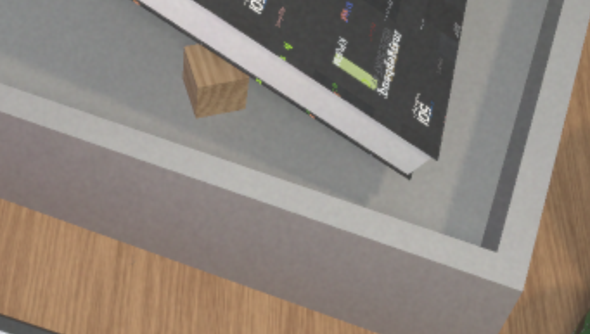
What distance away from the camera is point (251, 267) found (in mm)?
518

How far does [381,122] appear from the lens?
48.9cm

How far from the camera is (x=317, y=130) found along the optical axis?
58.2 cm

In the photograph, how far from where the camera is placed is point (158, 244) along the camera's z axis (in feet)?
1.737

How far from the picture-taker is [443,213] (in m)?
0.563

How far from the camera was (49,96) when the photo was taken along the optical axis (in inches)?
22.67

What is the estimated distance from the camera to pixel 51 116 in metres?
0.482

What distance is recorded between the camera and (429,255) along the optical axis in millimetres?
466
